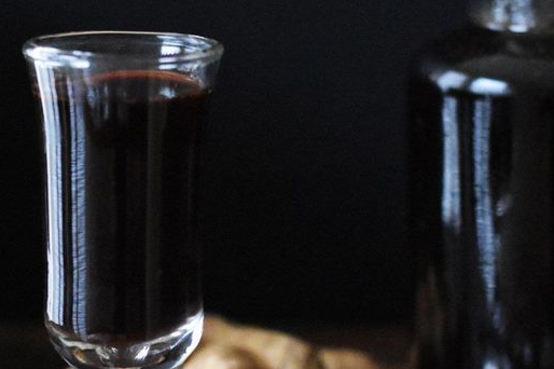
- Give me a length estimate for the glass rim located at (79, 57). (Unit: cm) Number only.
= 5.1
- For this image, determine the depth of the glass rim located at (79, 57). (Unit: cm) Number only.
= 55.0
